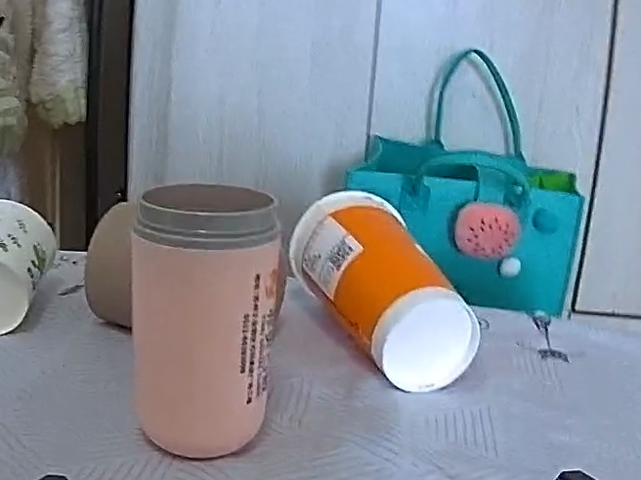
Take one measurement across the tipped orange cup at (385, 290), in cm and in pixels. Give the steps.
Real size ~ 6.7 cm
Edges: (342, 328), (428, 255)
Apparent size = sqrt((428 - 342)**2 + (328 - 255)**2) = 113 px
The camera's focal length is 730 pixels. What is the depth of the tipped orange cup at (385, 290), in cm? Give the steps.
Distance = focal length * real size / apparent size = 730 * 6.7 / 113 = 43.3 cm
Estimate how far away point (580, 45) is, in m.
0.979
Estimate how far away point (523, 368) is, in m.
0.455
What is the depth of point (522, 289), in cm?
90.3
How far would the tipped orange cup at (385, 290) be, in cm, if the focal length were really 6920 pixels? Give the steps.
Distance = focal length * real size / apparent size = 6920 * 6.7 / 113 = 410.3 cm
